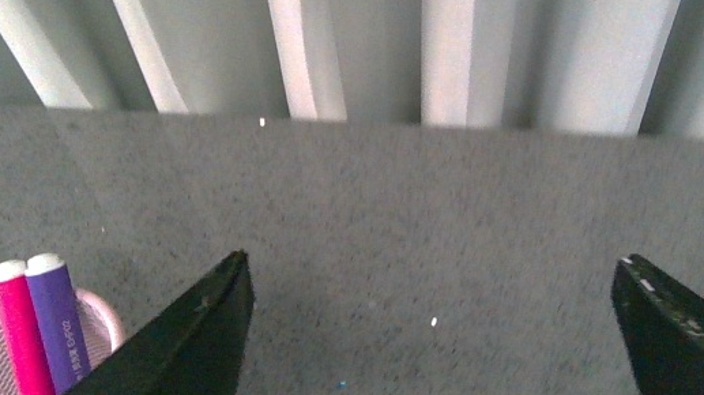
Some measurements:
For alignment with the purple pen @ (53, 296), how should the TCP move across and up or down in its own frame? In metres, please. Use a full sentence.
In gripper coordinates, pointing the fingers straight at the purple pen @ (53, 296) calls for a shift of 0.166m left and 0.124m down.
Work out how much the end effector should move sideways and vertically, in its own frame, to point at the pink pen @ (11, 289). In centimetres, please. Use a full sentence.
The in-plane displacement from the gripper axis to the pink pen @ (11, 289) amounts to 18.3cm left and 11.7cm down.
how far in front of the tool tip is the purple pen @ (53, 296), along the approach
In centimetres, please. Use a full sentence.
The remaining forward travel before the fingers are even with the purple pen @ (53, 296) is 11.3cm.
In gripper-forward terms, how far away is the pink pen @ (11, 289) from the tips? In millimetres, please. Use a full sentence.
The along-axis distance from the fingertips to the pink pen @ (11, 289) works out to 110mm.
